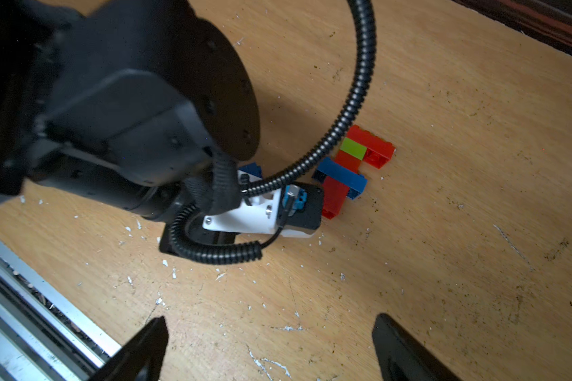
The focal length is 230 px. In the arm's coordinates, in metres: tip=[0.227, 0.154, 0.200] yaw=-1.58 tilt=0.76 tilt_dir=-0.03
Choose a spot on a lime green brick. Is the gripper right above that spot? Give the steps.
Lime green brick: at (353, 148)
Where the gripper would land: (262, 292)
Offset right in the picture ≈ 0.113 m
Offset up in the picture ≈ 0.165 m
Picture right, in the arm's axes = (cos(yaw), sin(yaw)) = (cos(-1.58), sin(-1.58)) = (-0.009, -1.000)
Picture up, in the arm's axes = (-sin(yaw), cos(yaw)) = (1.000, -0.009)
Move = offset right · picture right + offset up · picture up = 0.113 · (-0.009, -1.000) + 0.165 · (1.000, -0.009) = (0.164, -0.114) m
New position = tip + move = (0.227, 0.154) + (0.164, -0.114) = (0.391, 0.040) m
Length of the move = √(0.164² + (-0.114)²) = 0.200 m
Lined up (within 0.02 m)? 0.200 ≥ 0.02, so no
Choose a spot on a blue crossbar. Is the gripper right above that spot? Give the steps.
Blue crossbar: at (341, 177)
Where the gripper would land: (262, 292)
Offset right in the picture ≈ 0.095 m
Offset up in the picture ≈ 0.128 m
Picture right, in the arm's axes = (cos(yaw), sin(yaw)) = (cos(-1.58), sin(-1.58)) = (-0.009, -1.000)
Picture up, in the arm's axes = (-sin(yaw), cos(yaw)) = (1.000, -0.009)
Move = offset right · picture right + offset up · picture up = 0.095 · (-0.009, -1.000) + 0.128 · (1.000, -0.009) = (0.127, -0.096) m
New position = tip + move = (0.227, 0.154) + (0.127, -0.096) = (0.354, 0.058) m
Length of the move = √(0.127² + (-0.096)²) = 0.159 m
Lined up (within 0.02 m)? 0.159 ≥ 0.02, so no
